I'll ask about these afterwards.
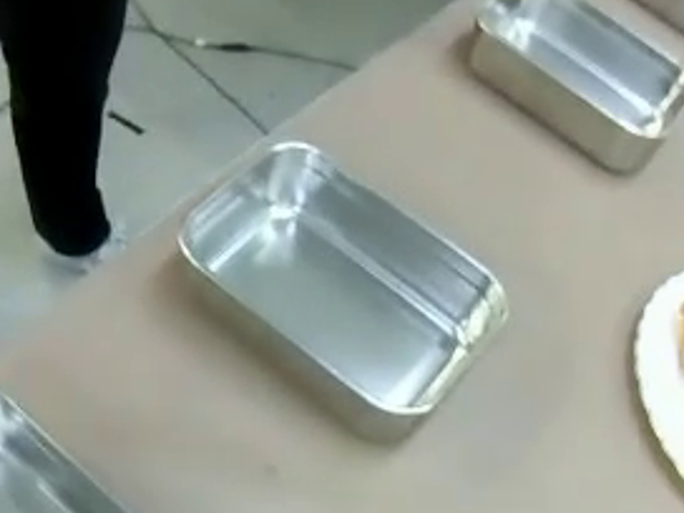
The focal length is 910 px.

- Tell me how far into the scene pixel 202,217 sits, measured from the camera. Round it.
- 22 inches
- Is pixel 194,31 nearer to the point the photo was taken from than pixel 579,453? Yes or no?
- No
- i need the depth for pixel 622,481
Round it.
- 22 inches
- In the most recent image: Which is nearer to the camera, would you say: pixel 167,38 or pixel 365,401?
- Pixel 365,401
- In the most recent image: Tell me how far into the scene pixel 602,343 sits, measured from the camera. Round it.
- 24 inches
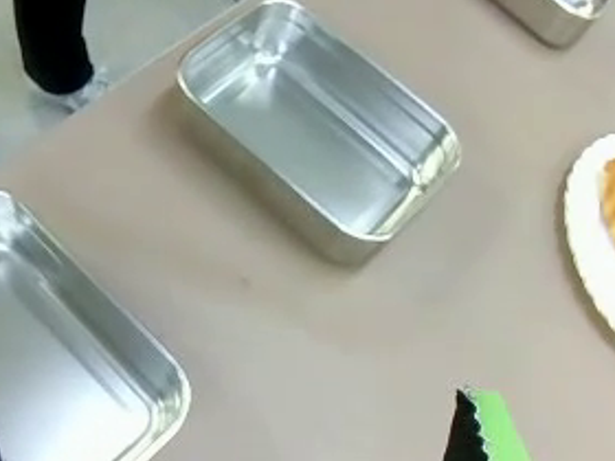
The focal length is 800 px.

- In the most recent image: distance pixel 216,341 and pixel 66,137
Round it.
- 7 inches
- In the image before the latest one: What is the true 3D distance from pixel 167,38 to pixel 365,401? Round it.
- 66 inches
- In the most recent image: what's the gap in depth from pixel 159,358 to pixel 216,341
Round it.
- 3 inches
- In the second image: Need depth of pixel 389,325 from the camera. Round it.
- 21 inches
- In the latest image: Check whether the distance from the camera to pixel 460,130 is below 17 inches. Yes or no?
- No
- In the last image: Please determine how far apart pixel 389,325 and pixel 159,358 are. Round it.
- 7 inches
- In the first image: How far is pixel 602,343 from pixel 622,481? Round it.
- 4 inches
